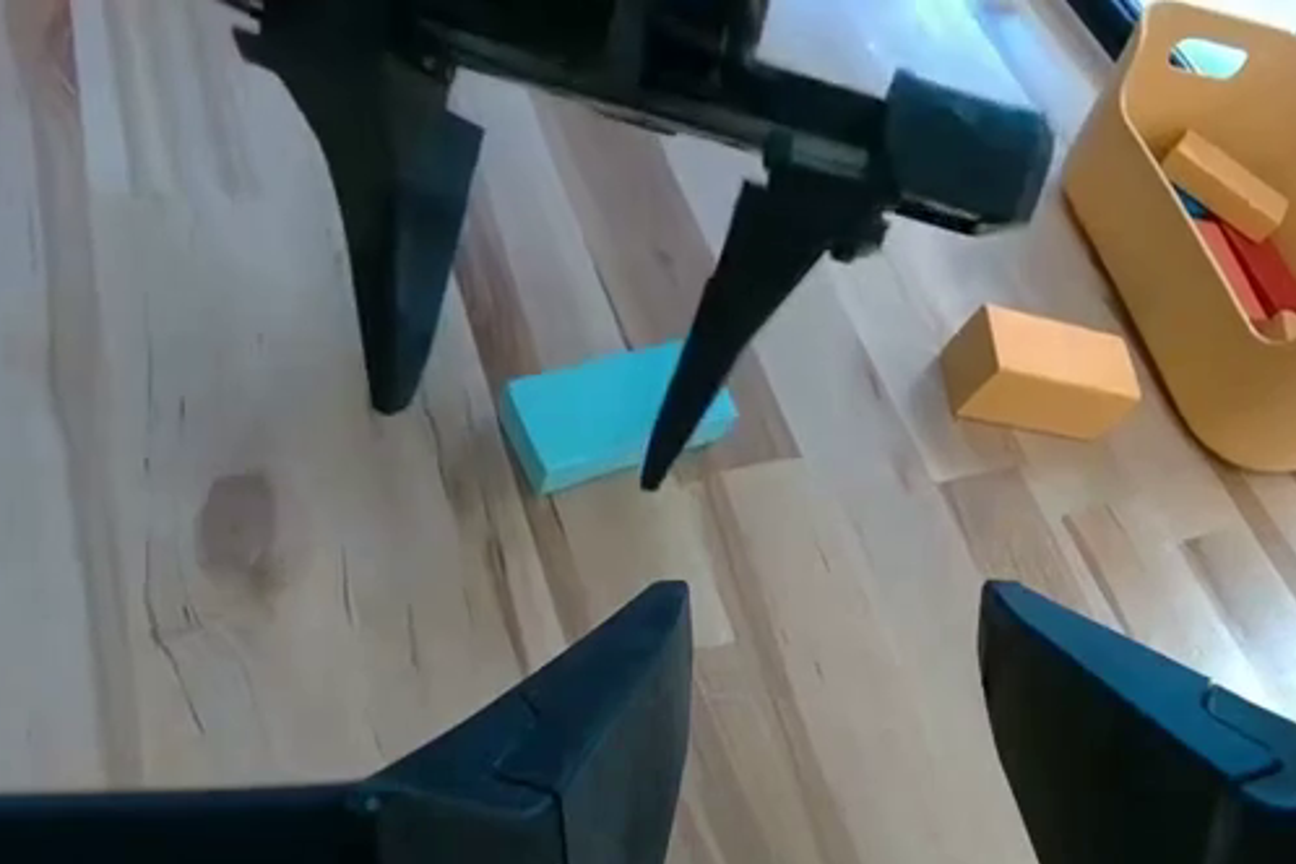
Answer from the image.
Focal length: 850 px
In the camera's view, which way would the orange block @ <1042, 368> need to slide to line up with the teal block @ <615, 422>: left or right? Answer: left
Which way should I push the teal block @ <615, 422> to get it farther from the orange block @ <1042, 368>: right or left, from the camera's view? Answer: left
